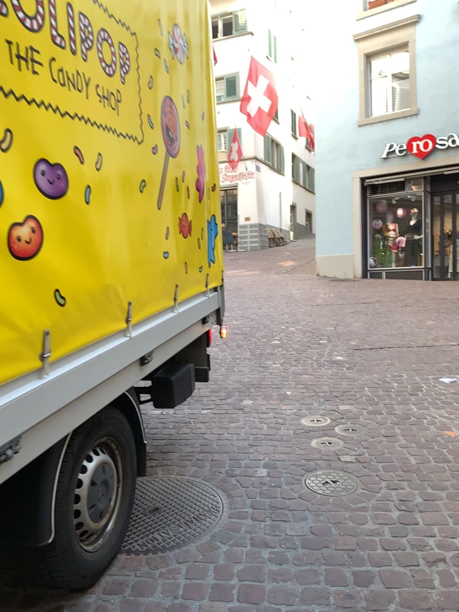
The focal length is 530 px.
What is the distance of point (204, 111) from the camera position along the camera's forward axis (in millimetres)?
3008

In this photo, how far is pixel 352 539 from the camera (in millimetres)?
2283

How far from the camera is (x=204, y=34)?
298 cm

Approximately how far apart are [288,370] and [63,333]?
3458mm

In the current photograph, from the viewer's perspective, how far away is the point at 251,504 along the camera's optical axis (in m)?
2.61

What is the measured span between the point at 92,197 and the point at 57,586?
147 centimetres

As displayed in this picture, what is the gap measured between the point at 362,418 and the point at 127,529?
6.33ft

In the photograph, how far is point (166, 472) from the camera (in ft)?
9.86

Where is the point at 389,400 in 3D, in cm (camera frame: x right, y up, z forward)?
(122, -72, 404)

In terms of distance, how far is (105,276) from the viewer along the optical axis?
1.94m

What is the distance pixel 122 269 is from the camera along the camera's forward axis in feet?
6.84

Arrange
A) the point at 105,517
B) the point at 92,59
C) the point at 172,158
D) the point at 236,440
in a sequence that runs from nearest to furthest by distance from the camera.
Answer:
the point at 92,59 → the point at 105,517 → the point at 172,158 → the point at 236,440

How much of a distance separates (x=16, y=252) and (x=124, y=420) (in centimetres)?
115

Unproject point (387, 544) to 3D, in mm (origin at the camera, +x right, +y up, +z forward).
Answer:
(665, -1005, 2236)

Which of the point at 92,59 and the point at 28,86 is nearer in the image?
the point at 28,86

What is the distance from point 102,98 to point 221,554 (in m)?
1.86

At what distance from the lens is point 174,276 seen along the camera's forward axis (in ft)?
9.02

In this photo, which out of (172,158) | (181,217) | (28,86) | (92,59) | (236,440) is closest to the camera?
(28,86)

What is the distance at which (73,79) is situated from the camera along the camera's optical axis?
1.70 meters

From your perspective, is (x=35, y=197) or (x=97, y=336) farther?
(x=97, y=336)

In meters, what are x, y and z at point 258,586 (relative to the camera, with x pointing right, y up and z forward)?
(0.11, -1.07, 2.02)

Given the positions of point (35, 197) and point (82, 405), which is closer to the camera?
point (35, 197)

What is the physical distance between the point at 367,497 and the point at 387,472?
31 cm
